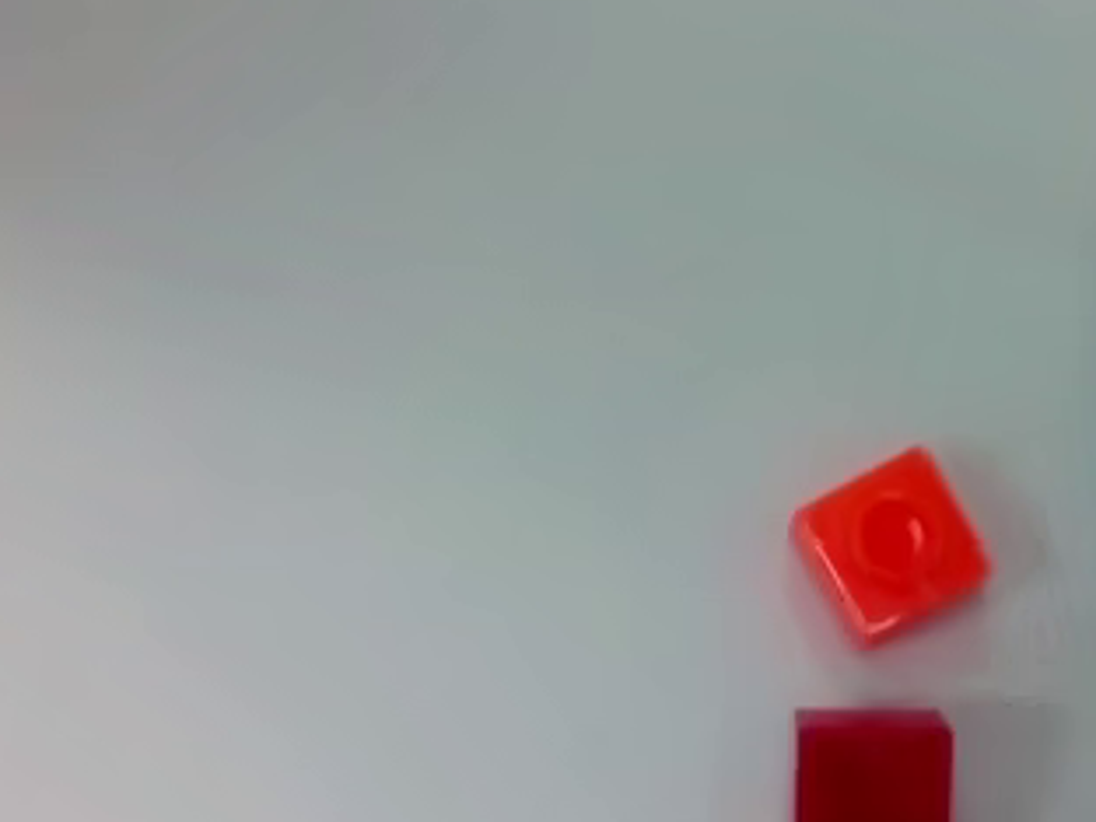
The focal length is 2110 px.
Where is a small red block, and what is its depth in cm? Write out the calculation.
Pixel: (891, 536)
Edge pixels: (854, 479), (927, 615)
Apparent size = √((927 - 854)² + (615 - 479)²) = 154 px
Actual size ≈ 1.5 cm
Depth = focal length × actual size / apparent size = 2110 × 1.5 / 154 = 20.6 cm
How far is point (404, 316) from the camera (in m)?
0.221
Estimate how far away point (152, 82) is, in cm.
22.6
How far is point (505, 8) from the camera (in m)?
0.231
